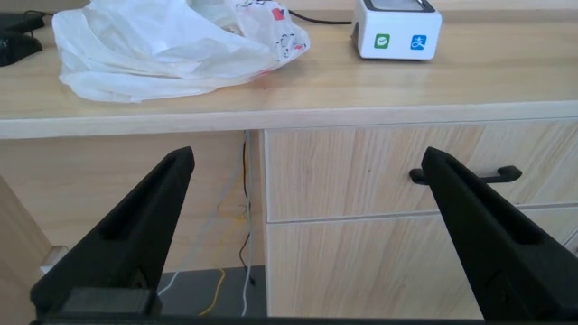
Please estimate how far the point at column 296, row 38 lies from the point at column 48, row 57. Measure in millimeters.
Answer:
354
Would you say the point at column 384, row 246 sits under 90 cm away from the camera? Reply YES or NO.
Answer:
YES
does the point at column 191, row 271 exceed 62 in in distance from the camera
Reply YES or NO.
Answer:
NO
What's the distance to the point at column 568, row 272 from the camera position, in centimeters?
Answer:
7
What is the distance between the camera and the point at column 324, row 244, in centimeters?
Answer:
43
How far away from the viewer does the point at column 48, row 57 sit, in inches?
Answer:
16
